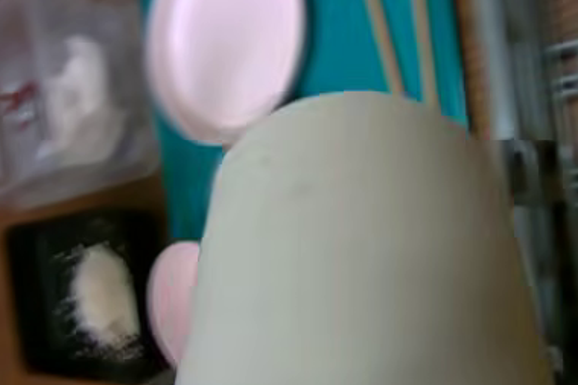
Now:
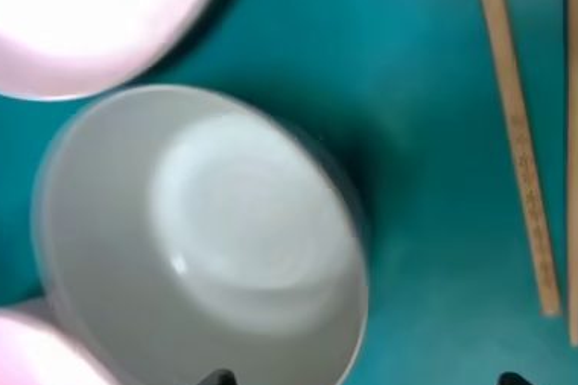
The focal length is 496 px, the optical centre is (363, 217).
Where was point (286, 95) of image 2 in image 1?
hidden
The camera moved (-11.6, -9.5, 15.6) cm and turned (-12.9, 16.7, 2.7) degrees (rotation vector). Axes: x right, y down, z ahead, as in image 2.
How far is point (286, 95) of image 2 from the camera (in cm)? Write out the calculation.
Match in image 1: hidden, so can't triangulate
Estimated depth ≈ 18.5 cm
